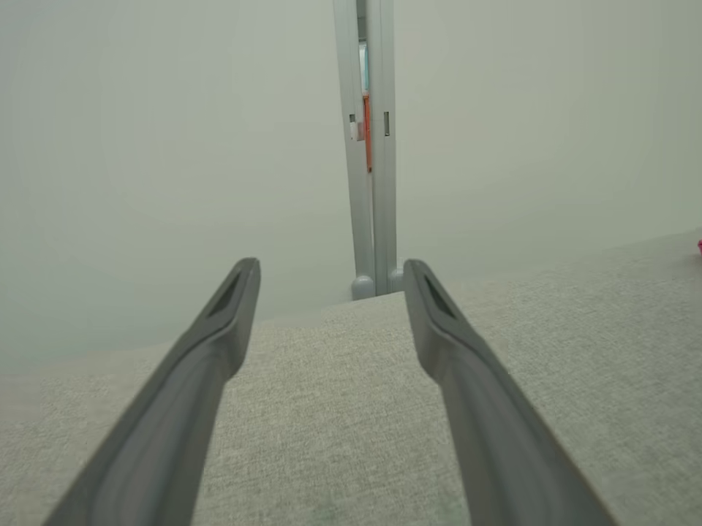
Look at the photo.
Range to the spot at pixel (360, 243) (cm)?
Approximately 60.0 centimeters

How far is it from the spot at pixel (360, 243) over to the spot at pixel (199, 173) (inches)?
Approximately 10.8 inches

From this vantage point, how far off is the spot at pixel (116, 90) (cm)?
Approximately 41.8 centimeters

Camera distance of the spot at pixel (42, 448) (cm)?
Approximately 17.3 centimeters

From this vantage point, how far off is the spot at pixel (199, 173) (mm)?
Approximately 485 millimeters

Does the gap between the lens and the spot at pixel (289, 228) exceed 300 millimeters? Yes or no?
Yes

